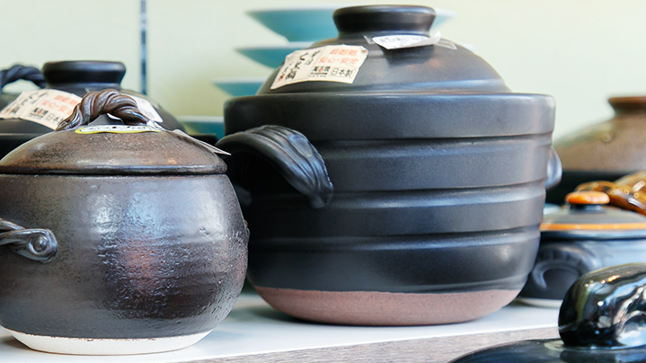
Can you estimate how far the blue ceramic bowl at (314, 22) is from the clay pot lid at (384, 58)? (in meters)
approximately 0.31 meters
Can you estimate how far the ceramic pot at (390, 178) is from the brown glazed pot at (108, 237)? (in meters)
approximately 0.23 meters
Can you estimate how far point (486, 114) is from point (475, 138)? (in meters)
approximately 0.02 meters
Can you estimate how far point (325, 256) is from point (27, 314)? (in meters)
approximately 0.24 meters
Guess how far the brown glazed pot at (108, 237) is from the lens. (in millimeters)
approximately 949 millimeters
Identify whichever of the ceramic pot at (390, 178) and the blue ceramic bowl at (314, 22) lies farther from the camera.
the blue ceramic bowl
